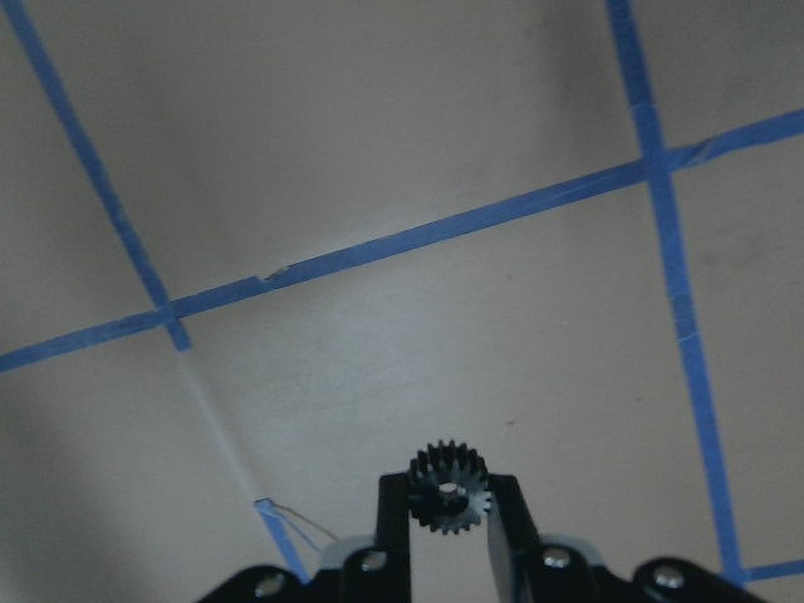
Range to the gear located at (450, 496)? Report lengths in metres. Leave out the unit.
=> 0.15
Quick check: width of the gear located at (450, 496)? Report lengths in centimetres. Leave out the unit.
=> 2
